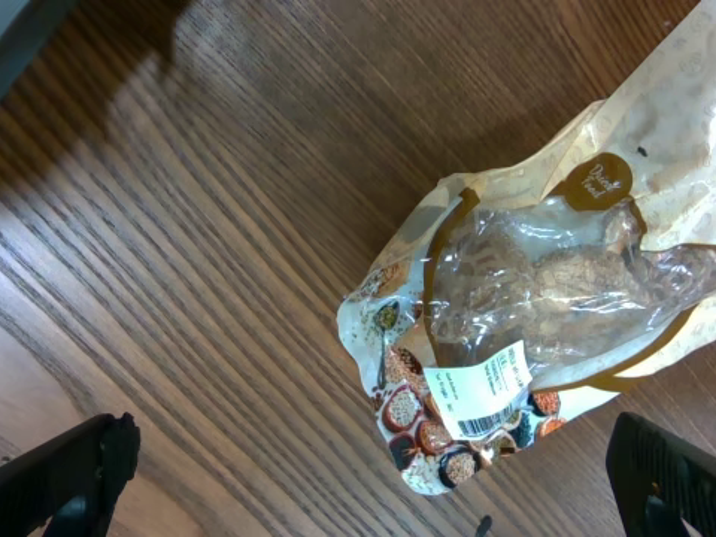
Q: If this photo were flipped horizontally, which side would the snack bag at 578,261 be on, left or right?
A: left
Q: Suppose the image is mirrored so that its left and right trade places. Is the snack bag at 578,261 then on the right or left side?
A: left
